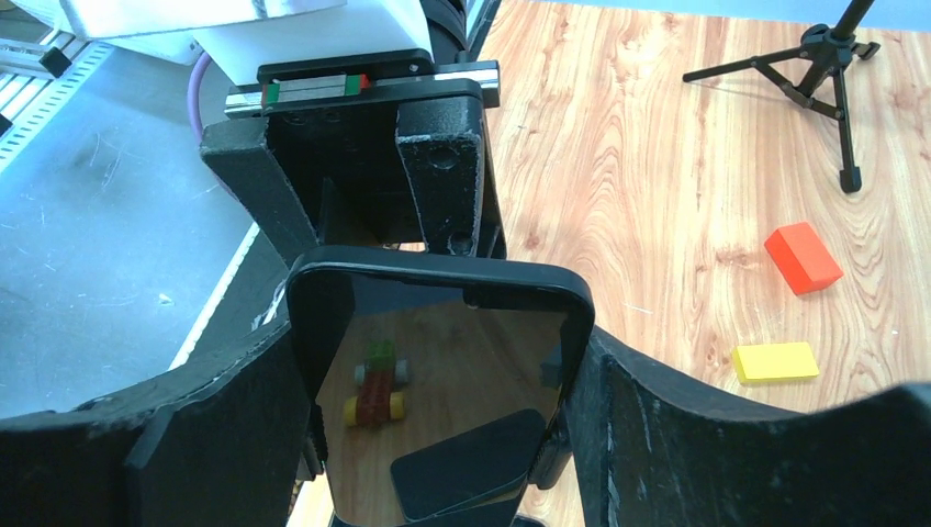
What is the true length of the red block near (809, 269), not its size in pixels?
It measures roughly 0.054 meters.
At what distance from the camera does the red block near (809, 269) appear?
Roughly 0.352 meters from the viewpoint.
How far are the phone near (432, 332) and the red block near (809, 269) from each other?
Around 0.360 meters.
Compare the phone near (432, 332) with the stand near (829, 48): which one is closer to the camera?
The phone.
